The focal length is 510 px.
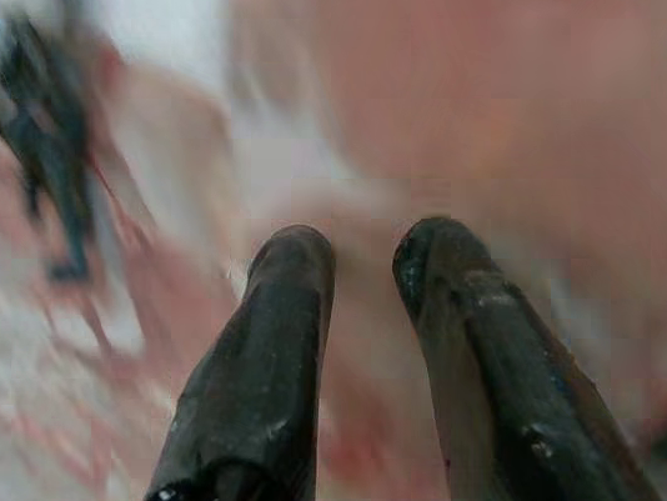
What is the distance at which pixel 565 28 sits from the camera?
74 millimetres

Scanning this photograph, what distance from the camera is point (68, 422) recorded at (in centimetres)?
25.1

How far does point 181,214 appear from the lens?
0.132 metres

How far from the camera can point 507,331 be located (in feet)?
0.225

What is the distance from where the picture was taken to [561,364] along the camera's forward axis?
65mm

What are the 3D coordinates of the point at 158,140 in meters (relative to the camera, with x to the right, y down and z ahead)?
(-0.043, -0.027, 0.121)

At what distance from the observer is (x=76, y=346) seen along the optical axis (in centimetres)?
20.0

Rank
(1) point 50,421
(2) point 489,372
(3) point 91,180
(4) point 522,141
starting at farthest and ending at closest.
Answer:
(1) point 50,421
(3) point 91,180
(4) point 522,141
(2) point 489,372

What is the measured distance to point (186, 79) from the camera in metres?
0.108

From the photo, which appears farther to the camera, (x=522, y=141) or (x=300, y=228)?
(x=300, y=228)

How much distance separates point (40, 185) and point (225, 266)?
66 millimetres

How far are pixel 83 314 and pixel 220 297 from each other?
0.074 m

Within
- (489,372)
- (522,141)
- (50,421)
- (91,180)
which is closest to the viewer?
(489,372)

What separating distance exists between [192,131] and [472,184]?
0.065 m

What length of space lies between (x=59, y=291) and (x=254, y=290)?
132 mm

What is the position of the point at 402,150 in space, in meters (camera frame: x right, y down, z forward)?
(0.013, -0.019, 0.095)

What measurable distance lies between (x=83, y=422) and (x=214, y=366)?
0.219 metres

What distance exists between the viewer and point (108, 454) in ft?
0.810

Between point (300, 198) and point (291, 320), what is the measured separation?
0.047 m

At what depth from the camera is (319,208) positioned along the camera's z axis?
0.359 feet

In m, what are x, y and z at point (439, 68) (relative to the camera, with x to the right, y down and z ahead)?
(0.018, -0.031, 0.085)

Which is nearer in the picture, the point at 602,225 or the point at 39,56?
the point at 602,225

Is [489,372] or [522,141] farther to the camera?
[522,141]
